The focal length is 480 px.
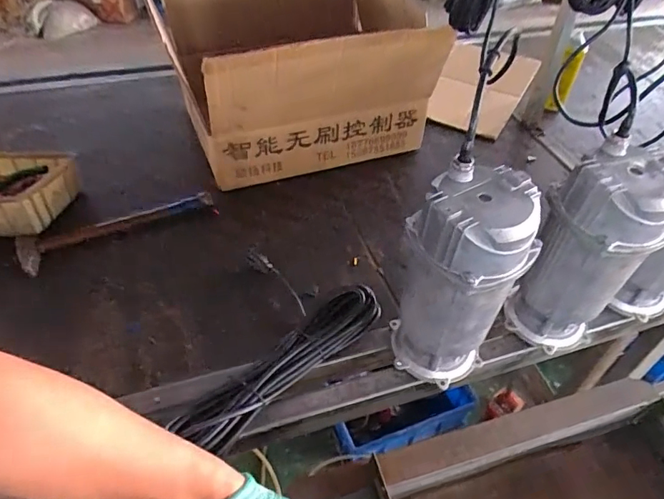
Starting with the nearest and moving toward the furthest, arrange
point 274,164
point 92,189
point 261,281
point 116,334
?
point 116,334 → point 261,281 → point 274,164 → point 92,189

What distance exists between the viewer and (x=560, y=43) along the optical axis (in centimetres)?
105.3

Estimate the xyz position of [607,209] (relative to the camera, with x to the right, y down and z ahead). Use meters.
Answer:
(0.304, -0.044, 0.518)

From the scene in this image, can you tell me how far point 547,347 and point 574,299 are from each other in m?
0.13

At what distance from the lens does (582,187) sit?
0.54 meters

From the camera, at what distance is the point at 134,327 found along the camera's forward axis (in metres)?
0.72

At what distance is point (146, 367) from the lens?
657 mm

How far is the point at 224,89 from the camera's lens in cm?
76.4

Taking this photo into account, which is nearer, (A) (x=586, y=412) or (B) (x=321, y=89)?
(A) (x=586, y=412)

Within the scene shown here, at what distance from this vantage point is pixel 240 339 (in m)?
0.71

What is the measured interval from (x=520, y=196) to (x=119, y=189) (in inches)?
34.11

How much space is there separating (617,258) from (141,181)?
92.7cm

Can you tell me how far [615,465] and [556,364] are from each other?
3.115ft

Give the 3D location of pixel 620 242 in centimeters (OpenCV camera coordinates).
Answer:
(32.5, -0.8, 52.9)

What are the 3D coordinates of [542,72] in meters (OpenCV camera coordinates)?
(0.503, -0.422, 1.136)

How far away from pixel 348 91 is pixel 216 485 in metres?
0.69

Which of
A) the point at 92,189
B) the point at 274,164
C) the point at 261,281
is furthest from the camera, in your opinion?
the point at 92,189

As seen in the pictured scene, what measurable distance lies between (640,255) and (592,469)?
1.053ft

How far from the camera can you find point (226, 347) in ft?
2.29

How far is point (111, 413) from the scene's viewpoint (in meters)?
0.40

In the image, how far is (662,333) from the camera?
2.895 feet

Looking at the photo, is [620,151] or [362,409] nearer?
[620,151]

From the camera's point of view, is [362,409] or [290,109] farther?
[290,109]
